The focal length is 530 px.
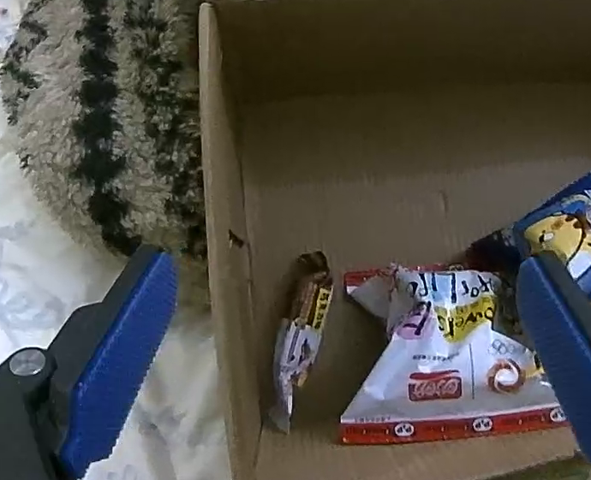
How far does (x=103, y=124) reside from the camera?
248 millimetres

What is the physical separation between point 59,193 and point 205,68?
0.402ft

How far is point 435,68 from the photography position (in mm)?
252

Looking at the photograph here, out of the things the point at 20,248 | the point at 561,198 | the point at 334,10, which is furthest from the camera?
the point at 20,248

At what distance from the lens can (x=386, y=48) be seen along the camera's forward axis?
0.742ft

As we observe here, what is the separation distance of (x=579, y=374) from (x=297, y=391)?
0.188 metres

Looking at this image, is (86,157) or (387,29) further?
(86,157)

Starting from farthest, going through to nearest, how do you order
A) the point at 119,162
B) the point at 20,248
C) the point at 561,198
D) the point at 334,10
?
1. the point at 20,248
2. the point at 119,162
3. the point at 561,198
4. the point at 334,10

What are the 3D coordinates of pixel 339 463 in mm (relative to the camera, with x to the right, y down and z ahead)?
(15, 89, 195)

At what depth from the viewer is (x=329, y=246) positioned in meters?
0.273

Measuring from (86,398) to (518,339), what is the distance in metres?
0.181

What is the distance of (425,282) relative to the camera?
23.0 centimetres

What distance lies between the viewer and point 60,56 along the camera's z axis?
0.264 metres

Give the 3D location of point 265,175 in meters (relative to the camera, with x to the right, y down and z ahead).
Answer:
(-0.016, -0.033, 0.276)

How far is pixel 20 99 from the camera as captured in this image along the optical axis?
257 mm

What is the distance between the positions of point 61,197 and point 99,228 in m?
0.027

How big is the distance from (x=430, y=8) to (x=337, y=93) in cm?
9.4

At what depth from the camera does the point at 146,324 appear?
0.104 metres

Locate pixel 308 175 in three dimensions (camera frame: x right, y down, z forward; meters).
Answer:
(0.007, -0.034, 0.276)

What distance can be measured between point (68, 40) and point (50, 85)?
1.20 inches

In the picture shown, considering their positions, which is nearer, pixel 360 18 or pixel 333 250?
pixel 360 18

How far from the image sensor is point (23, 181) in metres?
0.322

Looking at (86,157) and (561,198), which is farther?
(86,157)
